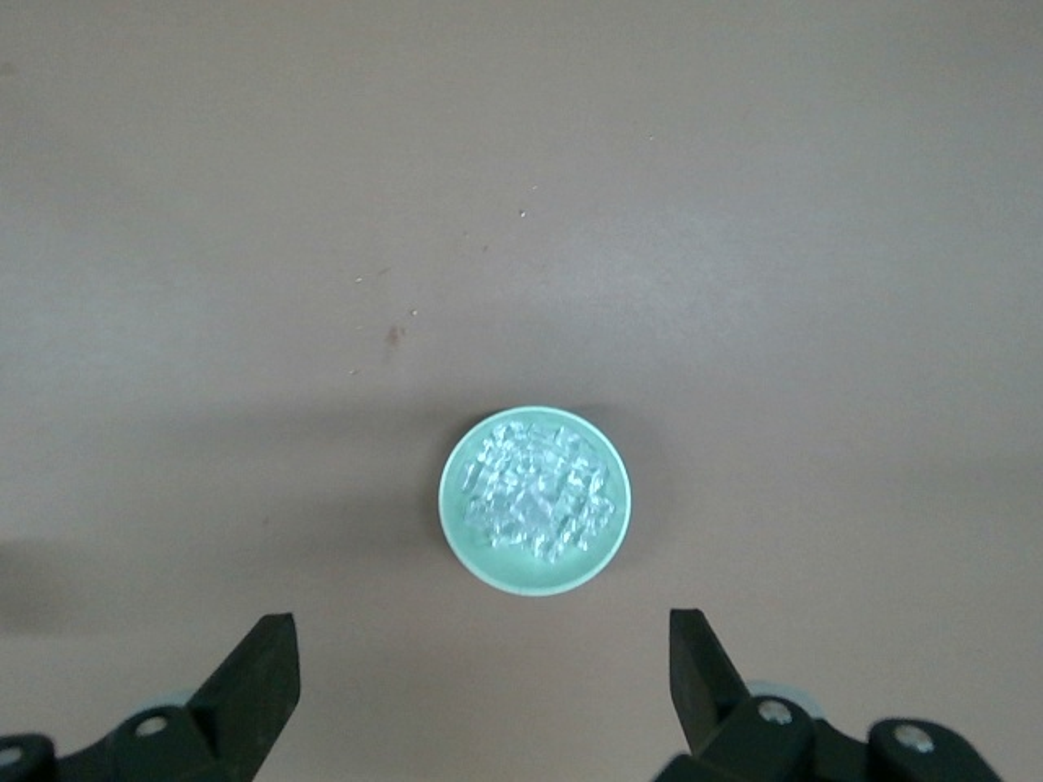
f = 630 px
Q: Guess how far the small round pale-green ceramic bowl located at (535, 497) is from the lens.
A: Around 47.1 centimeters.
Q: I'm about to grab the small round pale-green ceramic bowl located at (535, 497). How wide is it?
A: Best guess: 13.6 centimeters.
